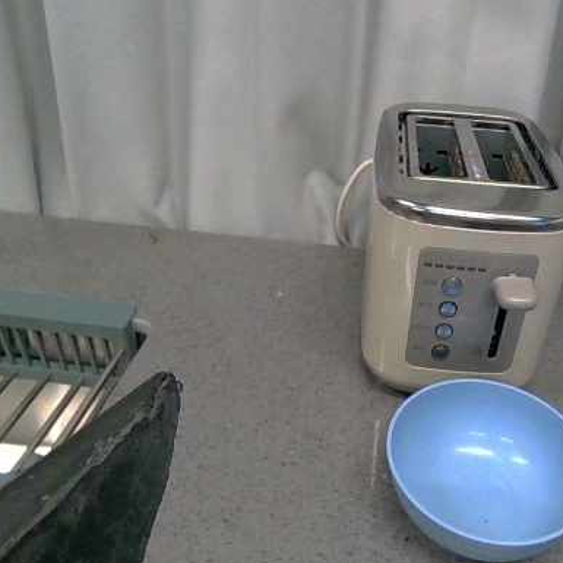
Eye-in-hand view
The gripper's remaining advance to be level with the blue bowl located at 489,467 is 23.3 cm.
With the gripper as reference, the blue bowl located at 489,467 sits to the right.
